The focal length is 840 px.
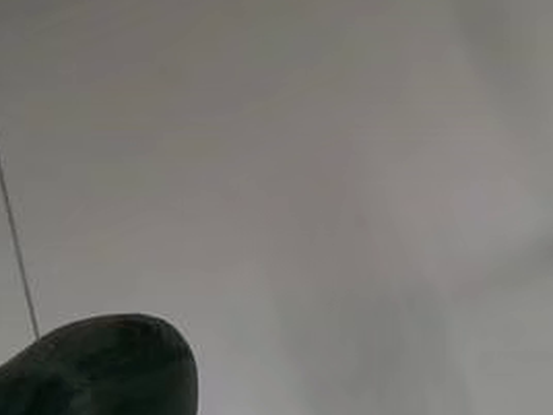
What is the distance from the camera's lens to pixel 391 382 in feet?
2.05

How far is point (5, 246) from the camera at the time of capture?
2.265 ft

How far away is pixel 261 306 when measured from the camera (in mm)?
651

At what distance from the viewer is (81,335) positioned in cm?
9.0

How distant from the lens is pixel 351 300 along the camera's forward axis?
0.65m

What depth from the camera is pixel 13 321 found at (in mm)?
665

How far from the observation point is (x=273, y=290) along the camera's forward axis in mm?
655

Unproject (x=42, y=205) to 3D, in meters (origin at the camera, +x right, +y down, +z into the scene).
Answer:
(-0.186, 0.000, 0.700)

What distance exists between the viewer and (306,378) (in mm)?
631

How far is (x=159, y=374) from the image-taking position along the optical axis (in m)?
0.09
